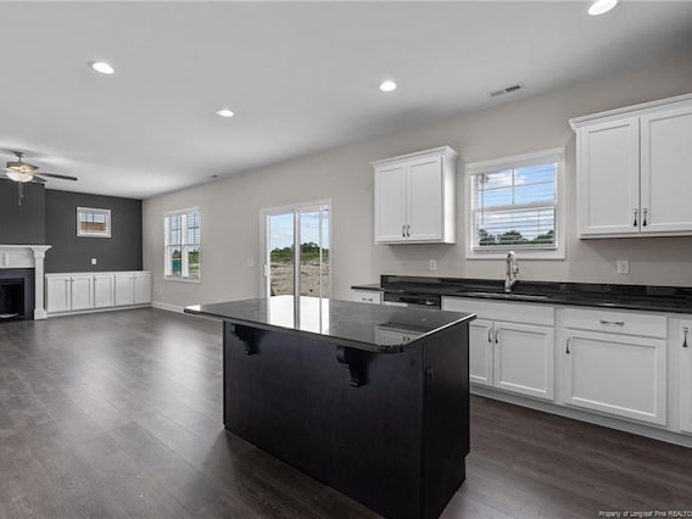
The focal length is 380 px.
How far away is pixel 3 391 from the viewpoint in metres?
3.35

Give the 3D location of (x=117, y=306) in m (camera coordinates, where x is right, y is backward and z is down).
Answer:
(-5.08, -8.27, 1.04)

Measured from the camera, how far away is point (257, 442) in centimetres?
244

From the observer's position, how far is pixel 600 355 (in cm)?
272

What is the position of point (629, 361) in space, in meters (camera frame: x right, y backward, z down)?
(1.93, -2.60, 0.70)

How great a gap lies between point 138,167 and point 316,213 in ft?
10.2

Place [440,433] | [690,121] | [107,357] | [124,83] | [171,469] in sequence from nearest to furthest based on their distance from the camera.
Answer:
[440,433] → [171,469] → [690,121] → [124,83] → [107,357]

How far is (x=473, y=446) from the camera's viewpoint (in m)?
2.48

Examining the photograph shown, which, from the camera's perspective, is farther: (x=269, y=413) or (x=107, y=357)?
(x=107, y=357)

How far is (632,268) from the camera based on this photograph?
3041 millimetres

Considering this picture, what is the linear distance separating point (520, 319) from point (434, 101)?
2171 millimetres

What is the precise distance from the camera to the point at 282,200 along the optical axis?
19.2ft

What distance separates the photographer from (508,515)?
6.02 feet

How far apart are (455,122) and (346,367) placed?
3143 mm

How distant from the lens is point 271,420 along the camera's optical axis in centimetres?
235

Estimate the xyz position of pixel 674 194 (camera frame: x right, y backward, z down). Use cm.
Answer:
(228, -265, -45)

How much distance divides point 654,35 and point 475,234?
197 cm

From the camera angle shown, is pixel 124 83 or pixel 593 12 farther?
pixel 124 83

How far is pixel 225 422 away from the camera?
8.80 ft

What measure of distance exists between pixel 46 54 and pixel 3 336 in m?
4.91

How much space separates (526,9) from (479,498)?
2.83m

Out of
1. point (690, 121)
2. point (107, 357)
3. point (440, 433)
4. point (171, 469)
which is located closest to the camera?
point (440, 433)
